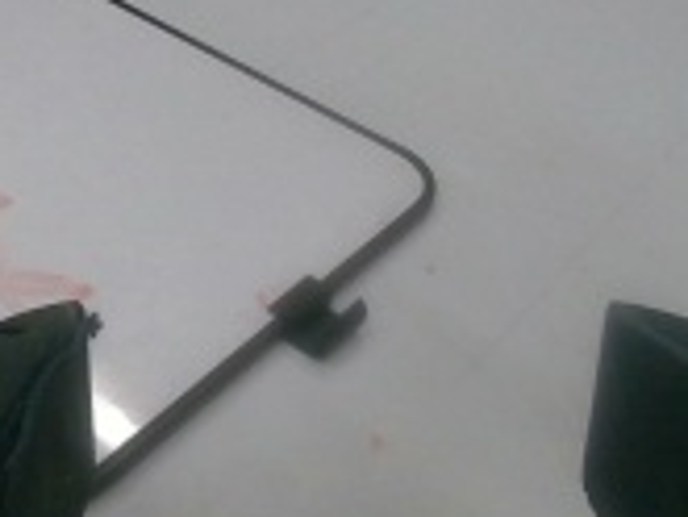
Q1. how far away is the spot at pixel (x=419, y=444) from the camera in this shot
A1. ~202mm

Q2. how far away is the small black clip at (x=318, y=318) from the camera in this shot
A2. ~222mm

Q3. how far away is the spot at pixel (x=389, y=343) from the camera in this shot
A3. ~224mm

